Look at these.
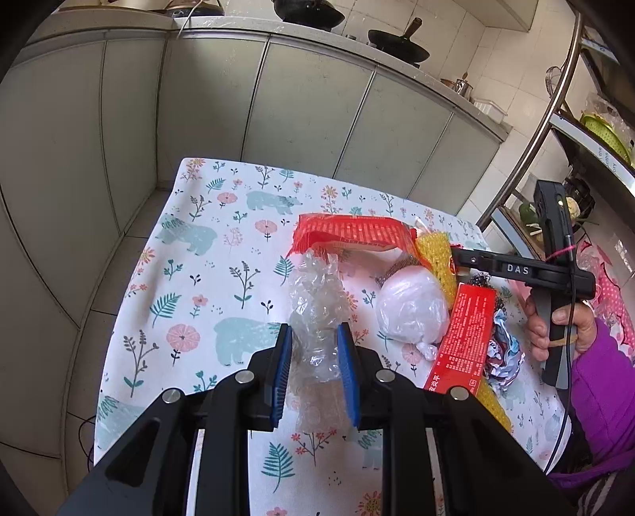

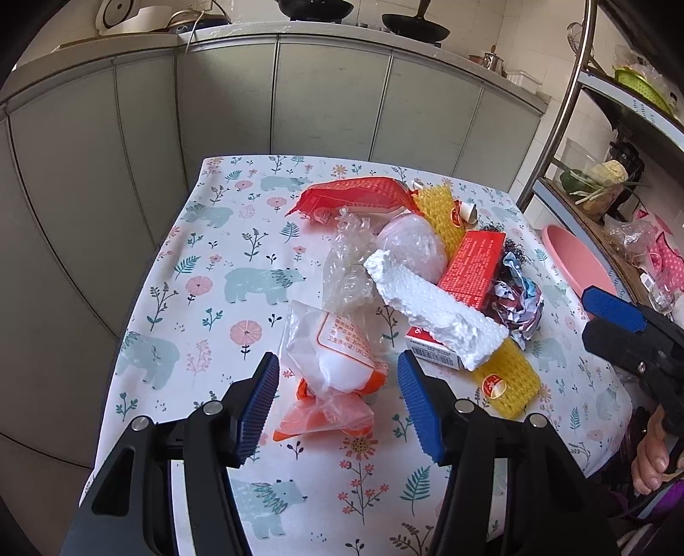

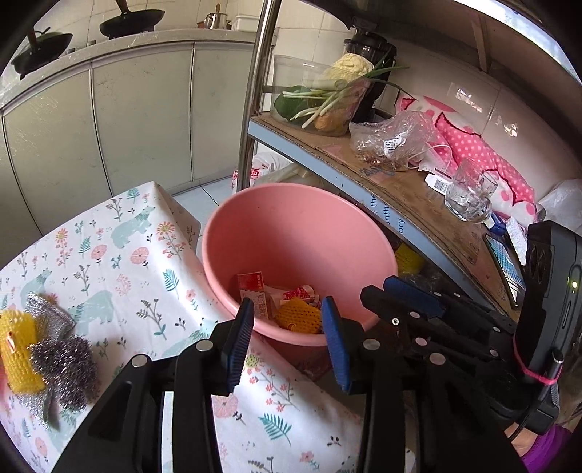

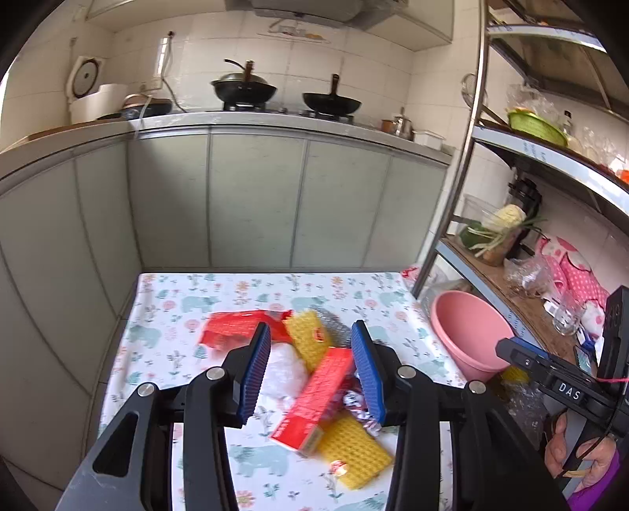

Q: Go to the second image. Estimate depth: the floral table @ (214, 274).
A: 20.2cm
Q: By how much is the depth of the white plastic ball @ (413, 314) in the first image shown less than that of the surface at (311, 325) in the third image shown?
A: 18.0cm
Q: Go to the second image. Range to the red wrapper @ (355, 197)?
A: 21.5cm
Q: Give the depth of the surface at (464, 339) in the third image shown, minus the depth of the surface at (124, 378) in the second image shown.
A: -3.6cm
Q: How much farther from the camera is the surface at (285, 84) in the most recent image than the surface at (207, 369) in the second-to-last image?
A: 106.0cm
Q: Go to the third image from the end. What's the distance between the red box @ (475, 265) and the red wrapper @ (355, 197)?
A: 11.5cm
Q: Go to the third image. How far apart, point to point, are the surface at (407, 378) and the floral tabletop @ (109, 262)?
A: 26.5cm
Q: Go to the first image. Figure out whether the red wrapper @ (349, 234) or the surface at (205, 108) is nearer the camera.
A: The red wrapper @ (349, 234)
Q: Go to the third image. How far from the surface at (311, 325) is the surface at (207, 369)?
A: 29.0cm
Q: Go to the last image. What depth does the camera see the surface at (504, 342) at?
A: 16.1cm
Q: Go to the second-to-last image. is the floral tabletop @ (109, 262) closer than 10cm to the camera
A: No
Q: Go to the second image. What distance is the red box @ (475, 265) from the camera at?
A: 19.3cm
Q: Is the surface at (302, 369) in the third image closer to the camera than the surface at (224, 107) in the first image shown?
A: Yes
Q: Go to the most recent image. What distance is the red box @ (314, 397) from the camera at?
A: 22.8cm
